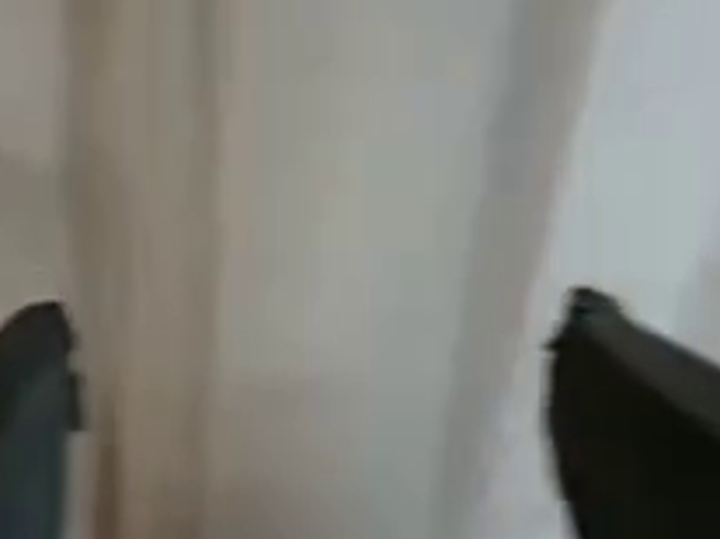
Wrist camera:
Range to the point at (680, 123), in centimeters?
23.9 centimeters.

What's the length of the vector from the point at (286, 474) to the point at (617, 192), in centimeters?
9.0 centimeters.

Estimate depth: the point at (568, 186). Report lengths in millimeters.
232 millimeters.

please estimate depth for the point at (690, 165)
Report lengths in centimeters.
24.8 centimeters.

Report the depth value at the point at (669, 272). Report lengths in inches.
10.4 inches.

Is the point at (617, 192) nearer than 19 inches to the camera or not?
Yes.

